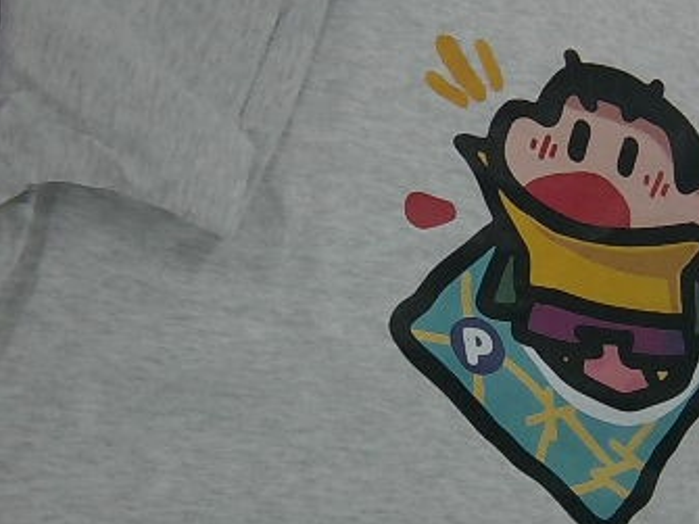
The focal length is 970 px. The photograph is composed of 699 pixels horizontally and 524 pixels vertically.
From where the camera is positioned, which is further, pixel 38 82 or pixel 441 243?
pixel 441 243

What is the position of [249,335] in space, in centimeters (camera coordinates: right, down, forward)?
(-3.7, 2.7, 36.3)

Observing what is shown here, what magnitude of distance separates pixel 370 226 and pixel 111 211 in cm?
9.9

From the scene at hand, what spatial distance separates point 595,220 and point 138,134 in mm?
202

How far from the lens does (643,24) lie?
18.21 inches

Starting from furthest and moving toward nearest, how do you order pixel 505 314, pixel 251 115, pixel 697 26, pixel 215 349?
1. pixel 697 26
2. pixel 505 314
3. pixel 251 115
4. pixel 215 349

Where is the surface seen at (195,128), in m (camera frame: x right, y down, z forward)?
(-0.055, -0.047, 0.356)

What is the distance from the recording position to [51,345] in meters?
0.34

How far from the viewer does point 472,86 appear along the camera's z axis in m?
0.42

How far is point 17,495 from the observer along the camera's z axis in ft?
1.06

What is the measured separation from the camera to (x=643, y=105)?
1.488ft

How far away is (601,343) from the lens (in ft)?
1.38

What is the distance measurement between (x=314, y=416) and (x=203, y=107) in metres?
0.12

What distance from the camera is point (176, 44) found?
373 millimetres

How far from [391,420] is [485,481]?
48mm

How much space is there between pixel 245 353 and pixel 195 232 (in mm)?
48

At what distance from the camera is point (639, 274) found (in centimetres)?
43.5

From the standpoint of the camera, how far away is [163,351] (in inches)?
13.77

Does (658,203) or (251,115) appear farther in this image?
(658,203)

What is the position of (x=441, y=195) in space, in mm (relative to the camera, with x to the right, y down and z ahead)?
(38, -28, 405)

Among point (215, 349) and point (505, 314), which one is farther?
point (505, 314)

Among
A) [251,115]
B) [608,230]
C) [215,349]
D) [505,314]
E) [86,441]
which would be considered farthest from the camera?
[608,230]

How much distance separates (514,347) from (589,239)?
2.57 inches
